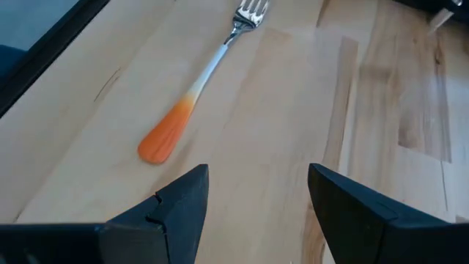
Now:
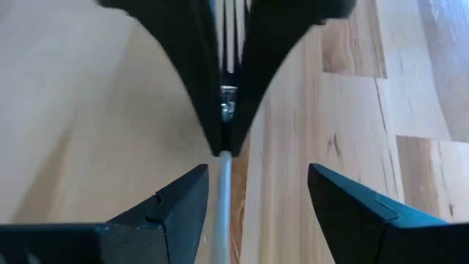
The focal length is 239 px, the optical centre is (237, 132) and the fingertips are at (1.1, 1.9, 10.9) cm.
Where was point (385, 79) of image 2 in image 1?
[450, 163]
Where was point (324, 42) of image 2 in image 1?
[401, 119]
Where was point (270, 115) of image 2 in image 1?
[352, 174]
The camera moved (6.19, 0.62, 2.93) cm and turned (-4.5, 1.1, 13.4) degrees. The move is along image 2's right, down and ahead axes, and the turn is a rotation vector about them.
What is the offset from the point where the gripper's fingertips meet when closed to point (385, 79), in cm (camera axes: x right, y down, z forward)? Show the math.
In image 1: (450, 163)
Lens distortion: small
Corrected for the turn = (450, 163) rotated by (4.5, -1.1, -13.4) degrees = (441, 95)
Parallax in x = 441 − 385 = 56 px
Pixels from centre = 441 − 237 = 204 px
Depth = (focal length × move right − pixels from centre × move ahead) ÷ parallax = (239 × 6.19 − 204 × 2.93) ÷ 56 = (1479.41 − 597.72) ÷ 56 = 881.69 ÷ 56 = 15.7 cm
Right of the camera = (x − centre x) × depth ÷ focal length = (385 − 237) × 15.7 ÷ 239 = 9.7 cm
Down from the camera = (y − centre y) × depth ÷ focal length = (79 − 132) × 15.7 ÷ 239 = -3.5 cm
From the fingertips = (right, down, depth) − fingertips = (9.7, -3.5, 15.7) − (1.1, 1.9, 10.9) = (8.6, -5.4, 4.8) cm
Between the fingers? no
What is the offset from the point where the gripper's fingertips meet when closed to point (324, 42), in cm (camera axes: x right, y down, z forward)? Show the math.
In image 1: (401, 119)
Lens distortion: small
Corrected for the turn = (401, 119) rotated by (4.5, -1.1, -13.4) degrees = (387, 63)
Parallax in x = 387 − 324 = 63 px
Pixels from centre = 387 − 237 = 150 px
Depth = (focal length × move right − pixels from centre × move ahead) ÷ parallax = (239 × 6.19 − 150 × 2.93) ÷ 63 = (1479.41 − 439.5) ÷ 63 = 1039.91 ÷ 63 = 16.5 cm
Right of the camera = (x − centre x) × depth ÷ focal length = (324 − 237) × 16.5 ÷ 239 = 6.0 cm
Down from the camera = (y − centre y) × depth ÷ focal length = (42 − 132) × 16.5 ÷ 239 = -6.2 cm
From the fingertips = (right, down, depth) − fingertips = (6.0, -6.2, 16.5) − (1.1, 1.9, 10.9) = (4.9, -8.1, 5.6) cm
Between the fingers? no
